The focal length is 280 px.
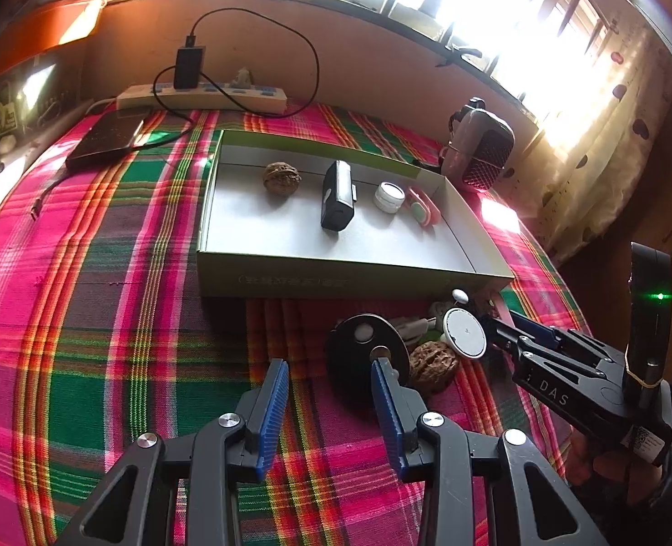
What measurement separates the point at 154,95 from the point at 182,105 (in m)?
0.046

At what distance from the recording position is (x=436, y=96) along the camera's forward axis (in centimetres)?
48.5

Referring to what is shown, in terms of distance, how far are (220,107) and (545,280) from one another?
1.712ft

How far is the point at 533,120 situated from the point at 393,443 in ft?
2.835

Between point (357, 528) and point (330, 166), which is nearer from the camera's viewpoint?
point (357, 528)

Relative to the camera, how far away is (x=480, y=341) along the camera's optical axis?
14.8cm

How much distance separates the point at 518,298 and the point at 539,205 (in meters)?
0.574

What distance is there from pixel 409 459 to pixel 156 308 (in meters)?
0.137

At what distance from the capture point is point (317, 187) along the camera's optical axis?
0.798ft

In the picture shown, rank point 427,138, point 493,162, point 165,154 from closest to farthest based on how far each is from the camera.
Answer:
1. point 165,154
2. point 493,162
3. point 427,138

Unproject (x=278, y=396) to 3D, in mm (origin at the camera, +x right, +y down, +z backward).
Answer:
(-20, 44, -92)

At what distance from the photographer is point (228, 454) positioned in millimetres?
62

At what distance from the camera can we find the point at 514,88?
1.613ft

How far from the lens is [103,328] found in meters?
0.107

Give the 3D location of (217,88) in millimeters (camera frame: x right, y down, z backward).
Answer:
(-165, -267, -311)

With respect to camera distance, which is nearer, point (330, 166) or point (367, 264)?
point (367, 264)

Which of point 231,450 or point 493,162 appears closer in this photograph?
point 231,450

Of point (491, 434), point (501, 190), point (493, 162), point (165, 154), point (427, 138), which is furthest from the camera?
point (501, 190)

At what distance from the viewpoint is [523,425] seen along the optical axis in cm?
15.5

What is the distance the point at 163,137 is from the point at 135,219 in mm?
140

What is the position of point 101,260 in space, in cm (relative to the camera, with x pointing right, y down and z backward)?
(-14.6, -1.2, -13.0)

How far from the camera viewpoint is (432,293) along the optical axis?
0.191m

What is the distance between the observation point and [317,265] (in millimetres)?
140
